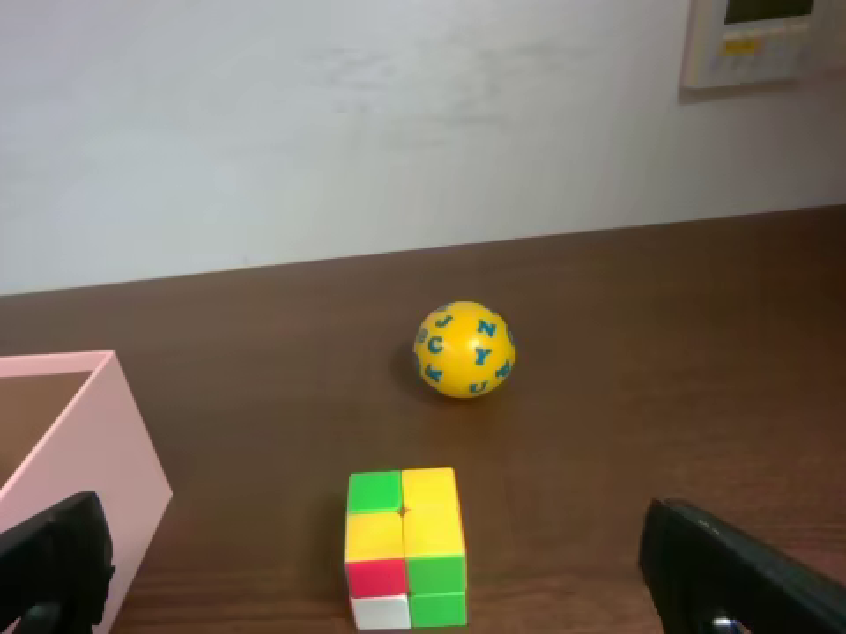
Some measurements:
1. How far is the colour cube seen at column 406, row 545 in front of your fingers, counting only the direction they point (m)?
About 0.102 meters
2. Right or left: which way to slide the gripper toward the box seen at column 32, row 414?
Left
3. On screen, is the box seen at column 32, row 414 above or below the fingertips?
Above
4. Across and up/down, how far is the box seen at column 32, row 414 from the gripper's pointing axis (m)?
0.185 meters to the left, 0.100 meters down
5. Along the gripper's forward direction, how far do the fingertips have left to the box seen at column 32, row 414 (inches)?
About 6.9 inches
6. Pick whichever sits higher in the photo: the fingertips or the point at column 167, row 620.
The fingertips
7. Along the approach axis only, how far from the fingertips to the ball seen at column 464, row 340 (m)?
About 0.246 meters
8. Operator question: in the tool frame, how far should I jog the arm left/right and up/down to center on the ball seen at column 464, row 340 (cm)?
4.9 centimeters to the right, 9.1 centimeters down
